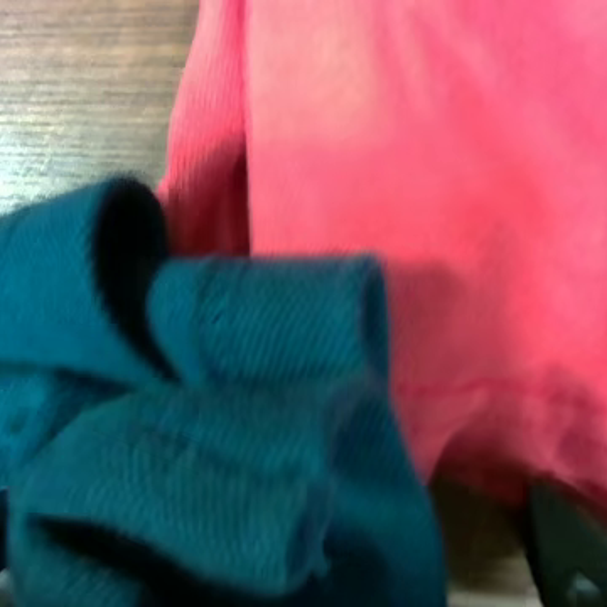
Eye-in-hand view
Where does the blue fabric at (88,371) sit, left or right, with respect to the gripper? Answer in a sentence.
To reach the blue fabric at (88,371), the hand has to go left.
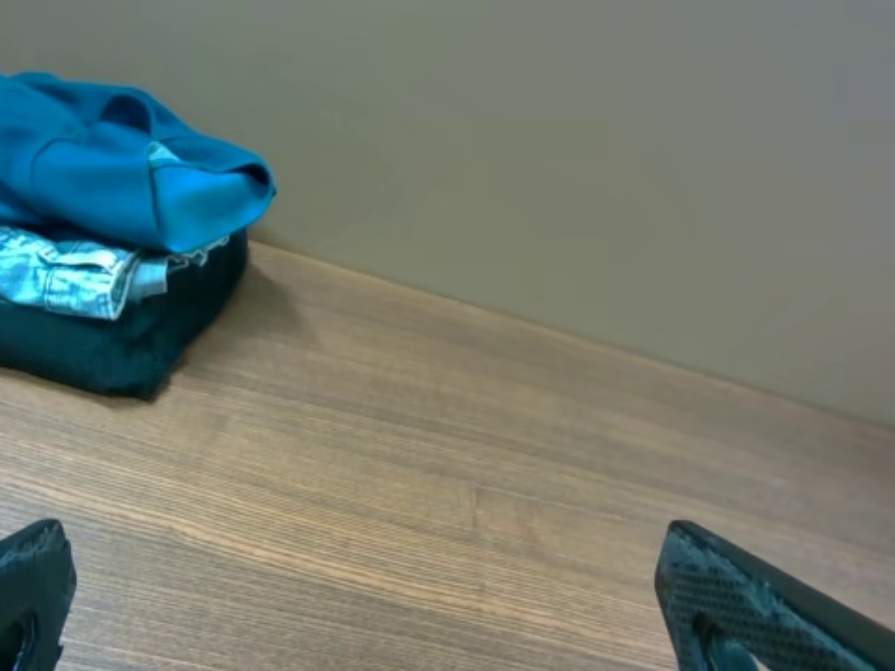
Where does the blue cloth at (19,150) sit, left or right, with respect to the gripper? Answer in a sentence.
To reach the blue cloth at (19,150), the hand has to go left.
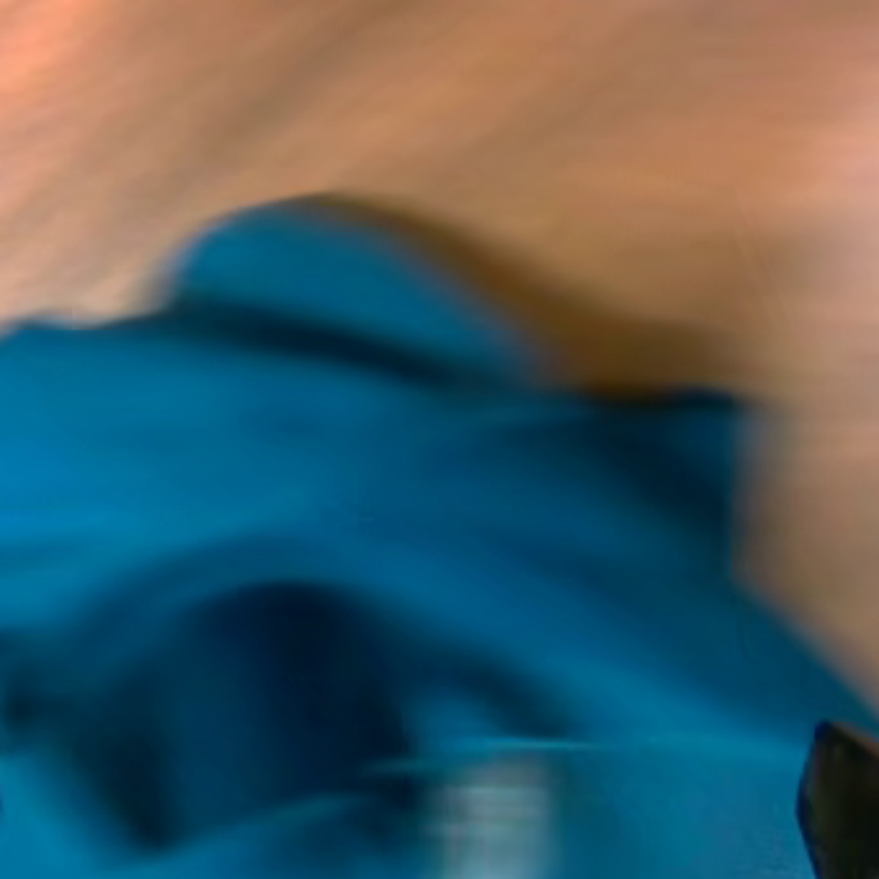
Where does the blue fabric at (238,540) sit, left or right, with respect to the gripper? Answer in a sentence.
To reach the blue fabric at (238,540), the hand has to go left.
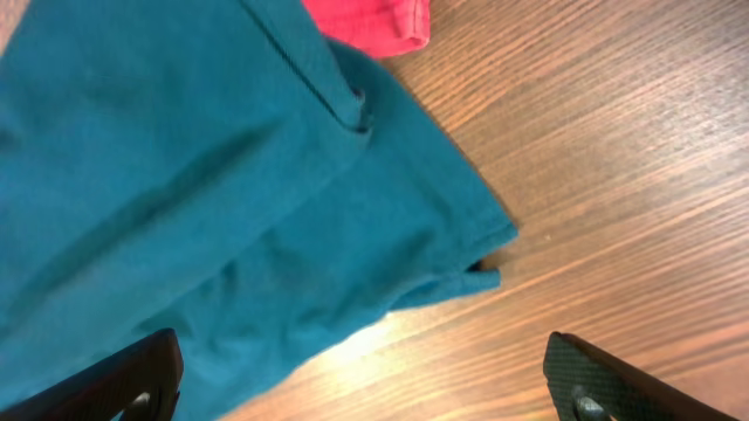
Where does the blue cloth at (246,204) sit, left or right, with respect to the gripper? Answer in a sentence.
To reach the blue cloth at (246,204), the hand has to go left.
